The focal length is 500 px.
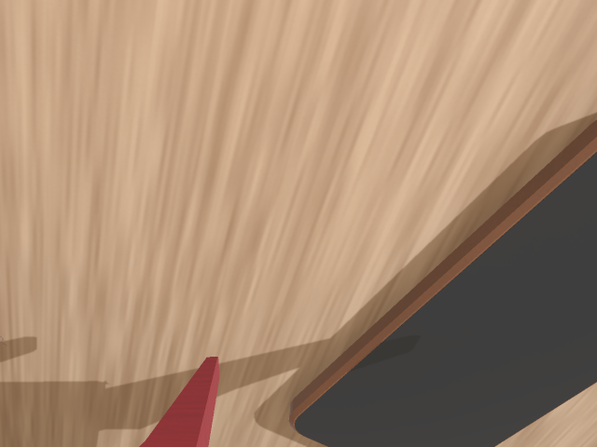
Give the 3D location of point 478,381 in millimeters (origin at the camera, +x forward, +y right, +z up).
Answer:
(157, 57, -50)

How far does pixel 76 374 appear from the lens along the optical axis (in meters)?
0.172

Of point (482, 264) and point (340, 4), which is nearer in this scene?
point (340, 4)

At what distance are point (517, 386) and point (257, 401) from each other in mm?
88

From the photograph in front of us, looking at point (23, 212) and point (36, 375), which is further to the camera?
point (36, 375)

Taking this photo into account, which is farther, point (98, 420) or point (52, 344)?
point (98, 420)

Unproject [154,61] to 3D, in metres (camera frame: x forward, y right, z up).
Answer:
(0.113, -0.033, 0.037)

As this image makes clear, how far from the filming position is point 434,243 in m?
0.139

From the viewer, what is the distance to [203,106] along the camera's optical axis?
11.8 cm

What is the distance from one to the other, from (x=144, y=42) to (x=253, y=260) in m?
0.064

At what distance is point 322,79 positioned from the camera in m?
0.114

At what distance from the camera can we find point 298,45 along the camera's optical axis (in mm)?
110

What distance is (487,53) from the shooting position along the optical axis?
0.110 meters

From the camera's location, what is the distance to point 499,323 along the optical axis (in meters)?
0.144

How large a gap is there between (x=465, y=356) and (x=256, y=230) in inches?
2.95

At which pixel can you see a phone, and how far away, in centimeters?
[478,329], 14.5 centimeters

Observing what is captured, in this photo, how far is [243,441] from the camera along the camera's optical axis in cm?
19.2

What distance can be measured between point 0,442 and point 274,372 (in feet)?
0.387
